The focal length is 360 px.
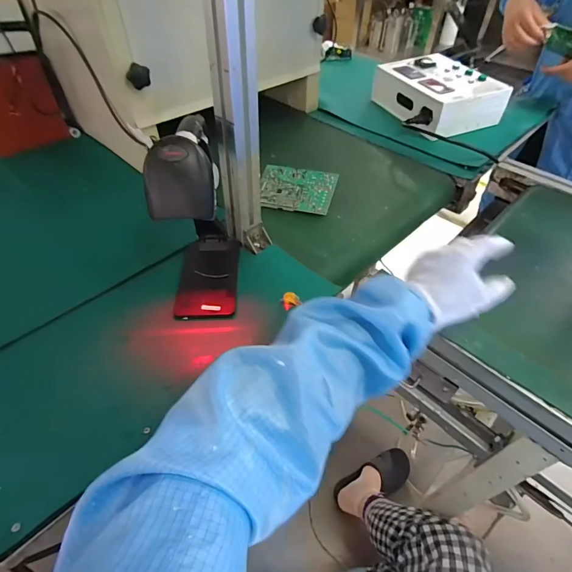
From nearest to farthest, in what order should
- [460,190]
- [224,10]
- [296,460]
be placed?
1. [296,460]
2. [224,10]
3. [460,190]

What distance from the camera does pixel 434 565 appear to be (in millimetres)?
521

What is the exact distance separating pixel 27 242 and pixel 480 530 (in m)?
1.247

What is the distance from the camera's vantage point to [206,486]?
21.8 centimetres

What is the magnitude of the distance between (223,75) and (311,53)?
20.08 inches

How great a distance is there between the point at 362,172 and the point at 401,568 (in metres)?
0.696

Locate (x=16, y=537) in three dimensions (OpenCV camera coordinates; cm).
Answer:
(-22.8, 21.2, 30.3)

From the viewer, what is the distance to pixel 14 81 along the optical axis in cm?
70.1

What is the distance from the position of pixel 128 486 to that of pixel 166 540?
0.148ft

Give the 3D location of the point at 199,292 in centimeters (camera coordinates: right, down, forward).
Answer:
(-11.9, 0.9, 48.9)

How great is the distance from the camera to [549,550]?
91.7 cm

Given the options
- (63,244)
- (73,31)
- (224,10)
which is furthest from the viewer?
(63,244)

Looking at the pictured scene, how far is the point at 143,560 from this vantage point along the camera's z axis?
17.7 cm

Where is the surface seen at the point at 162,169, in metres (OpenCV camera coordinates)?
(-0.123, -0.116, 0.356)

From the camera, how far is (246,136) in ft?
1.494

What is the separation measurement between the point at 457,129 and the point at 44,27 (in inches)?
31.71

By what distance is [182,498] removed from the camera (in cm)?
21.0

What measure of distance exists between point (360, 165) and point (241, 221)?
33.7cm

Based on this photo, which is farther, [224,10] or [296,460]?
[224,10]

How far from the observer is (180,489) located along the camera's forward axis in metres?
0.213

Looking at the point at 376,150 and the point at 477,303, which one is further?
the point at 376,150

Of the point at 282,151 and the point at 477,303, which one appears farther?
the point at 282,151

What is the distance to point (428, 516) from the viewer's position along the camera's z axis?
61.8cm
